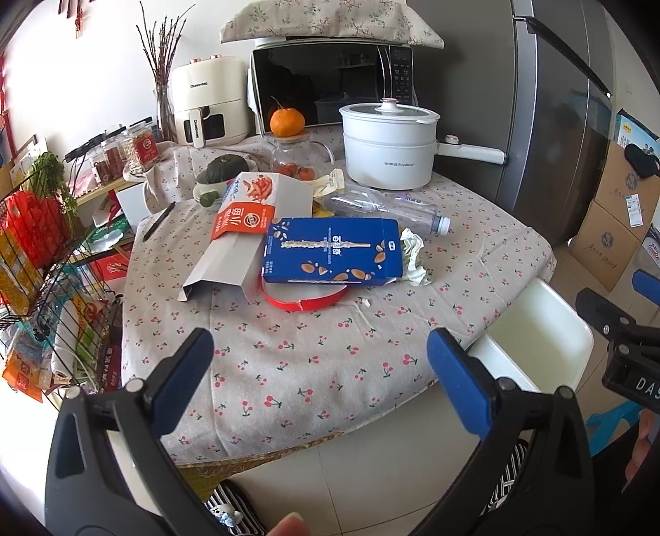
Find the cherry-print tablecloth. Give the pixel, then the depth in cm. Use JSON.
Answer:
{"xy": [309, 363], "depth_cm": 25.3}

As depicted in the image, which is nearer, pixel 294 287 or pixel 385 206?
pixel 294 287

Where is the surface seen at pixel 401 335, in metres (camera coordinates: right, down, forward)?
(0.096, 0.089, 0.278)

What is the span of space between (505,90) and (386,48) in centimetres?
33.8

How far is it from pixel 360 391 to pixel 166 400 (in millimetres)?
218

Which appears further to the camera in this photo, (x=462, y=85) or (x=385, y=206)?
(x=462, y=85)

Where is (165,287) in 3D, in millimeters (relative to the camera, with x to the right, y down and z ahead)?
(-250, 47, 354)

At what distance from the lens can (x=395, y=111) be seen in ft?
1.543

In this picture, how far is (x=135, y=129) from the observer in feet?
1.716

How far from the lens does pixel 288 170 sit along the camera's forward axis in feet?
1.948

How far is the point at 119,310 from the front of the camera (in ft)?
1.519

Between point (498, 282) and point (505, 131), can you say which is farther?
point (505, 131)

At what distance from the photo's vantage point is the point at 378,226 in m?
0.338

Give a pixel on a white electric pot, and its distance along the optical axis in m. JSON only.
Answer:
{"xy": [388, 144], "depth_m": 0.458}

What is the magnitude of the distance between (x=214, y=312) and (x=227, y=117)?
22.97 inches

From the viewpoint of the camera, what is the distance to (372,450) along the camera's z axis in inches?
15.75

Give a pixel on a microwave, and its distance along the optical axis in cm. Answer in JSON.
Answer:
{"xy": [330, 83], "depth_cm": 55.3}

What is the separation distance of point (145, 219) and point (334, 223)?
1.727ft

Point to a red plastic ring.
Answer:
(305,303)

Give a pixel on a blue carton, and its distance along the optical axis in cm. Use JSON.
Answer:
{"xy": [330, 258], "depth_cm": 32.0}

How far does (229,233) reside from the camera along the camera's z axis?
0.375 metres

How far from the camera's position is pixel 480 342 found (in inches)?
12.46

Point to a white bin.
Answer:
(532, 334)
